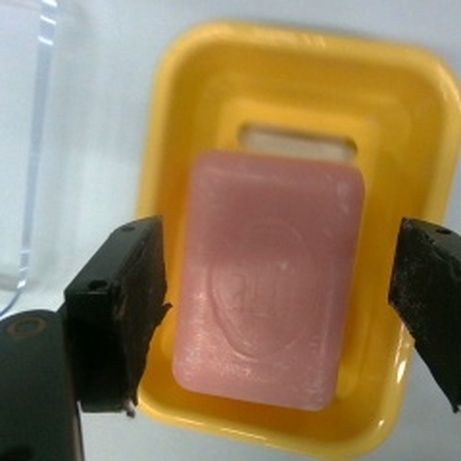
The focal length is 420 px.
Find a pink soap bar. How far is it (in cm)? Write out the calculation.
Pixel: (273, 206)
Endpoints: (250, 400), (280, 158)
Size in pixels = √((280 - 250)² + (400 - 158)²) = 244 px
Real size ≈ 7.5 cm
Depth = focal length · real size / size in pixels = 420 · 7.5 / 244 = 12.9 cm
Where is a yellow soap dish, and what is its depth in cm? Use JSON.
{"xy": [363, 91], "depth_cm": 13.4}
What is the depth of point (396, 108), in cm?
13.5
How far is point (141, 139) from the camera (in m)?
0.17
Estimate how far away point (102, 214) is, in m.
0.17
